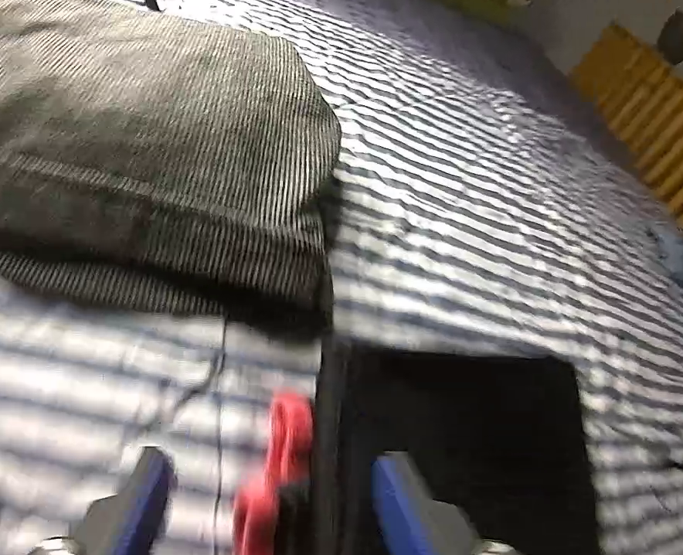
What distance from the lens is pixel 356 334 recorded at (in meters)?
0.23

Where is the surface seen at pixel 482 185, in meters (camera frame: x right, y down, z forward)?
(0.125, -0.082, 0.399)

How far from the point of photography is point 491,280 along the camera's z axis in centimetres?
31.3

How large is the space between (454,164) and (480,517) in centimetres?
30.8

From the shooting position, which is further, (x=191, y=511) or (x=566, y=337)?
(x=566, y=337)

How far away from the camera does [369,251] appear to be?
10.70 inches

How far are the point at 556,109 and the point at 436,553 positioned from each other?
91.3 cm

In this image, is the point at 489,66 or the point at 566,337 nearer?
the point at 566,337

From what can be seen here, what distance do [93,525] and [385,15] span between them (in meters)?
0.76

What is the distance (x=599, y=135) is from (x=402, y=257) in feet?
2.87

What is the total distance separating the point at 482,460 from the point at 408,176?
22.5cm

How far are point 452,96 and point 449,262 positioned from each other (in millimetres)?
306

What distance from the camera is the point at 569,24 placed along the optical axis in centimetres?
132.6

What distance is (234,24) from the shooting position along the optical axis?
1.330ft

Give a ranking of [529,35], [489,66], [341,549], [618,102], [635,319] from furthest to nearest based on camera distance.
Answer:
[529,35] → [618,102] → [489,66] → [635,319] → [341,549]

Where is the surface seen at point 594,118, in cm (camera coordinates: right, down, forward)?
(63.5, -40.5, 100.5)

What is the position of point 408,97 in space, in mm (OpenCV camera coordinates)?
(71, -182, 450)

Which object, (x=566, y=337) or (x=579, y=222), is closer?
(x=566, y=337)

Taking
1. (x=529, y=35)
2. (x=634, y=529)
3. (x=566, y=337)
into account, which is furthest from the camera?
(x=529, y=35)

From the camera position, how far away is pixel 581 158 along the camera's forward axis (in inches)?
25.67

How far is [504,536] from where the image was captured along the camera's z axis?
0.521ft

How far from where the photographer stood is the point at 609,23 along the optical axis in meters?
1.26

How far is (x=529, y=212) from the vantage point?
0.41 m
